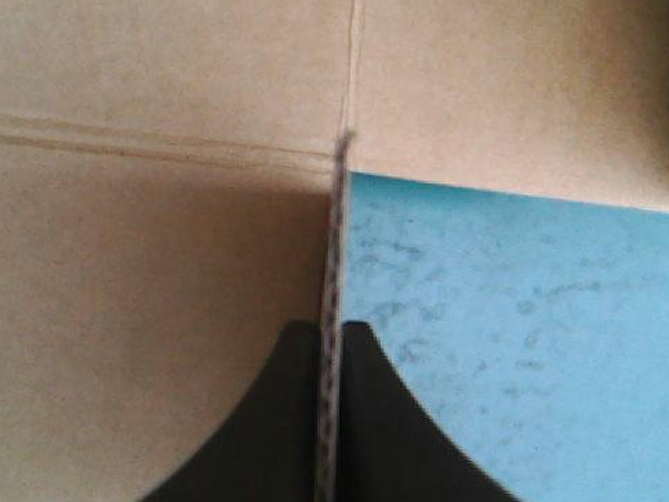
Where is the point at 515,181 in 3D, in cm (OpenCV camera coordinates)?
(5.3, -2.0, 19.9)

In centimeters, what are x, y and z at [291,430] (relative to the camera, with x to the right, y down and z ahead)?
(-0.5, 2.2, 8.5)

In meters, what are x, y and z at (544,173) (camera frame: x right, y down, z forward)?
(0.062, -0.023, 0.202)

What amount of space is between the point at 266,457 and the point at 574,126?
0.160 m

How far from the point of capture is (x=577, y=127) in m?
0.204

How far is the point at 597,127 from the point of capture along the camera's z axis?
0.674 ft

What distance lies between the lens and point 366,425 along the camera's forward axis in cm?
8.7

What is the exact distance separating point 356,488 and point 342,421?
1.8 centimetres

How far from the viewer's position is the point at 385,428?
0.282ft

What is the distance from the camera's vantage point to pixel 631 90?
208 mm

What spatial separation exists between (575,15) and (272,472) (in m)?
0.180

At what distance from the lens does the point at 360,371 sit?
0.328 ft

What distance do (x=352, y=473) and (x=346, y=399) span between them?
0.54 inches

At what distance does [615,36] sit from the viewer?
20.8 cm

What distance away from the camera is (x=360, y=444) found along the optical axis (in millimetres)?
83

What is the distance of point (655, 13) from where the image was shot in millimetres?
212
